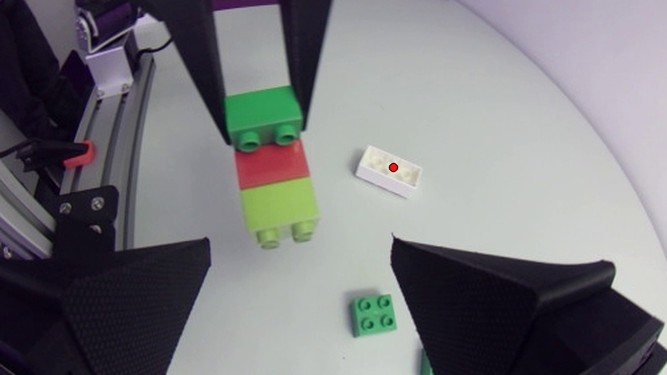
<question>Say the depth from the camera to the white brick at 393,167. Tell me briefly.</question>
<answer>Estimated at 12 inches.</answer>
